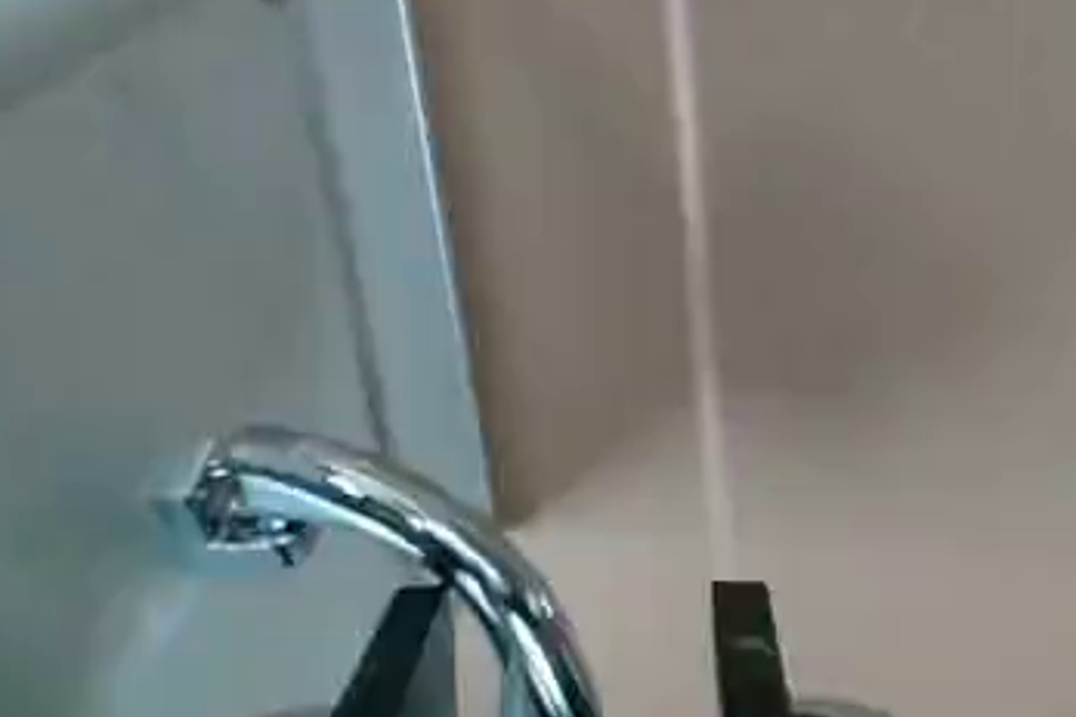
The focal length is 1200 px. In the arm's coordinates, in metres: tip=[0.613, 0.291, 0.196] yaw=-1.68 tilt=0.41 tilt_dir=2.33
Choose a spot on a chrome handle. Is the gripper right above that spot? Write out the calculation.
Chrome handle: pixel (493, 591)
Going straight down, the gripper lands at: (816, 138)
Error right in the image: about -0.013 m
Error up in the image: about 0.007 m (measured parallel to the ground, though from here the point appears below the landing spot)
Image right, in the arm's axes = (cos(yaw), sin(yaw)) = (cos(-1.68), sin(-1.68)) = (-0.109, -0.994)
Image up, in the arm's axes = (-sin(yaw), cos(yaw)) = (0.994, -0.109)
Move = error right * image right + error up * image up = -0.013 * (-0.109, -0.994) + 0.007 * (0.994, -0.109) = (0.008, 0.012) m
Target = tip + move = (0.613, 0.291) + (0.008, 0.012) = (0.621, 0.303) m
Length of the move = sqrt(0.008^2 + 0.012^2) = 0.014 m
Lined up (within 0.02 m)? 0.014 < 0.02, so yes
